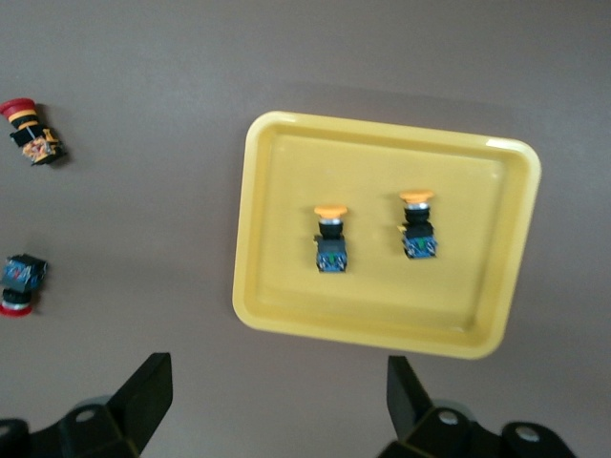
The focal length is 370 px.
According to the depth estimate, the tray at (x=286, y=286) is 48cm from the camera.
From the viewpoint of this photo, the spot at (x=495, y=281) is 45cm away.
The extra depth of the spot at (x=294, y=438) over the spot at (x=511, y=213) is 9cm.
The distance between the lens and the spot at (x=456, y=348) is 45cm.
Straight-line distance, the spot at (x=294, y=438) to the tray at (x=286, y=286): 23cm.
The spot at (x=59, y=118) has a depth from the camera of 47cm.
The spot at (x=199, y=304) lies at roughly 50cm from the camera.
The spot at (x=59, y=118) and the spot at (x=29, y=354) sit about 34cm from each other.
